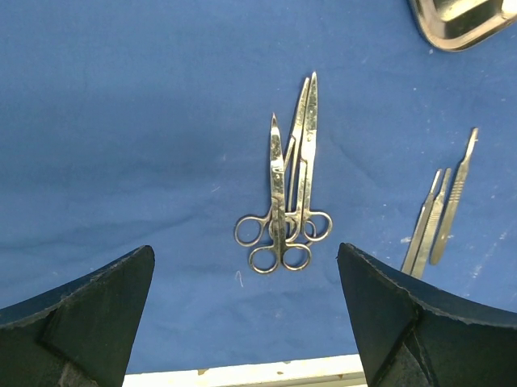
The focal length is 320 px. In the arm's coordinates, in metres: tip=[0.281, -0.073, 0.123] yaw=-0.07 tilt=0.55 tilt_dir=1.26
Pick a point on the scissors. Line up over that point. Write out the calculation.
Scissors: pixel (279, 247)
Spot straight below the gripper: (232, 188)
Gap right in the picture ≈ 0.039 m
Gap up in the picture ≈ -0.055 m
Picture right, in the arm's axes = (cos(yaw), sin(yaw)) = (cos(-0.07), sin(-0.07)) = (0.998, -0.070)
Picture up, in the arm's axes = (-sin(yaw), cos(yaw)) = (0.070, 0.998)
Move = gap right × picture right + gap up × picture up = 0.039 × (0.998, -0.070) + (-0.055) × (0.070, 0.998) = (0.035, -0.058) m
New position = tip + move = (0.281, -0.073) + (0.035, -0.058) = (0.316, -0.131) m
Distance to move = √(0.035² + (-0.058)²) = 0.068 m
Lined up before the move (within 0.02 m)? 0.068 ≥ 0.02, so no
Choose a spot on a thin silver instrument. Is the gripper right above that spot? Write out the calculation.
Thin silver instrument: pixel (453, 201)
Spot straight below the gripper: (232, 188)
Gap right in the picture ≈ 0.197 m
Gap up in the picture ≈ -0.020 m
Picture right, in the arm's axes = (cos(yaw), sin(yaw)) = (cos(-0.07), sin(-0.07)) = (0.998, -0.070)
Picture up, in the arm's axes = (-sin(yaw), cos(yaw)) = (0.070, 0.998)
Move = gap right × picture right + gap up × picture up = 0.197 × (0.998, -0.070) + (-0.020) × (0.070, 0.998) = (0.195, -0.034) m
New position = tip + move = (0.281, -0.073) + (0.195, -0.034) = (0.476, -0.107) m
Distance to move = √(0.195² + (-0.034)²) = 0.198 m
Lined up (within 0.02 m)? 0.198 ≥ 0.02, so no
